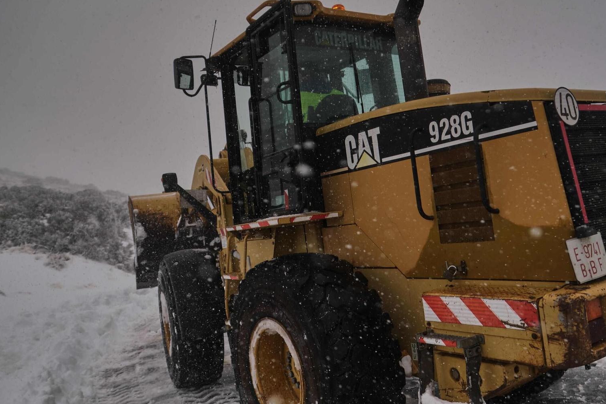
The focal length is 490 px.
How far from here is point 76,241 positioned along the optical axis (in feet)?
44.1

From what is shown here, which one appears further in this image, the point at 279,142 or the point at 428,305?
the point at 279,142

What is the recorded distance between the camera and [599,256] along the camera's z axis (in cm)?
226

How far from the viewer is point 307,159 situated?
329 centimetres

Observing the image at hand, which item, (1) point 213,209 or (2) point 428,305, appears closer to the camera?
(2) point 428,305

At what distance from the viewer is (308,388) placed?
2734 mm

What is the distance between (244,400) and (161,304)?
243cm

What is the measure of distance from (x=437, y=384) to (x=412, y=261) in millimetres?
670

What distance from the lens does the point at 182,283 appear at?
4703mm

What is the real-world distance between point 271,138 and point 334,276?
135cm

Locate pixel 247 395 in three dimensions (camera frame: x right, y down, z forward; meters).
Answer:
(-0.37, 1.29, 3.31)

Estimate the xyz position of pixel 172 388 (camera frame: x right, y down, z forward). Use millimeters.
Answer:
(-1251, 1795, 4828)

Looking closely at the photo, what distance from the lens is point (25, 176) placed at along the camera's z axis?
2971cm

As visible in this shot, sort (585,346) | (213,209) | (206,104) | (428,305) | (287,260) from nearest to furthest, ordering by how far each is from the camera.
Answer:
1. (585,346)
2. (428,305)
3. (287,260)
4. (206,104)
5. (213,209)

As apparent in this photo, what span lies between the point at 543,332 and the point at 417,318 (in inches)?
35.9

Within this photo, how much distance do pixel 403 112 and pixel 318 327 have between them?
4.25 ft

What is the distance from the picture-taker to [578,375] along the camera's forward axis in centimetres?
384

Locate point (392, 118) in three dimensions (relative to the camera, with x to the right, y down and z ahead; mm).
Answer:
(521, -488, 2815)

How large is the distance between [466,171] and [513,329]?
81 cm

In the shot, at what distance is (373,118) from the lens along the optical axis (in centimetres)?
292

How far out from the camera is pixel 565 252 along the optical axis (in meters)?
2.18

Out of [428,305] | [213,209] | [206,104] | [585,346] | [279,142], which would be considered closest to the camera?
[585,346]
